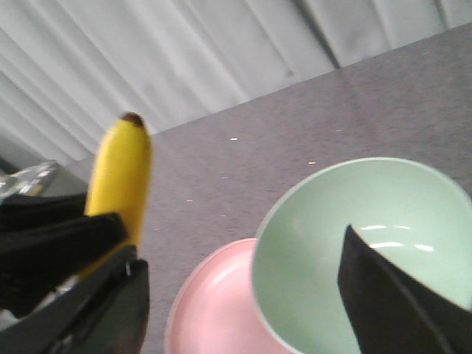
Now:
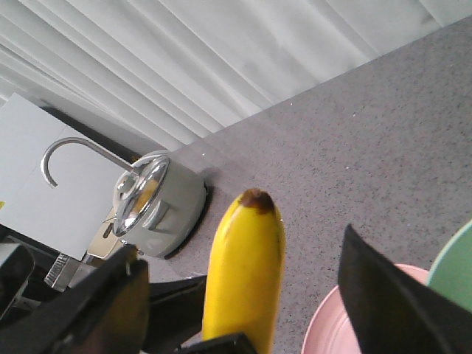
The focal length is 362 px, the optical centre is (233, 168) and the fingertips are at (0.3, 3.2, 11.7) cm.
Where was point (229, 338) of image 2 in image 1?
[107, 216]
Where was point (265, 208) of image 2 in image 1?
[138, 123]
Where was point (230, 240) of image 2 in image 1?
[112, 141]
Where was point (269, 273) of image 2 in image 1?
[138, 171]
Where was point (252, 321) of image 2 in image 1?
[124, 207]
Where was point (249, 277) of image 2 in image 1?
[124, 171]
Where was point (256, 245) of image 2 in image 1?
[130, 148]
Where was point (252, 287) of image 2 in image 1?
[125, 179]
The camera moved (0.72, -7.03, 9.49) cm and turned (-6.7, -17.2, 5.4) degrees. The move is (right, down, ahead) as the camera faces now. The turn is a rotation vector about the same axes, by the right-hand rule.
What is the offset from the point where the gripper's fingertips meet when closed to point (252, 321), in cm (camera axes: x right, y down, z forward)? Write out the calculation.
Same point in image 1: (124, 207)
Lens distortion: small
Without the rotation = (124, 207) rotated by (6.7, 17.2, -5.4) degrees = (238, 168)
Disparity in y = 168 - 321 = -153 px
Pixels from centre = 168 - 168 = 0 px
Depth = (focal length * move down - pixels from centre * move ahead) / disparity = (362 * (-7.03) - 0 * 9.49) / (-153) = (-2544.86 - 0) / (-153) = -2544.86 / (-153) = 16.6 cm
Right of the camera = (x - centre x) * depth / focal length = (252 - 233) * 16.6 / 362 = 0.9 cm
Down from the camera = (y - centre y) * depth / focal length = (321 - 168) * 16.6 / 362 = 7.0 cm
Offset = (right, down, depth) - fingertips = (0.9, 7.0, 16.6) - (0.3, 3.2, 11.7) = (0.6, 3.8, 4.9) cm
Would closing now pinch that exact spot? no
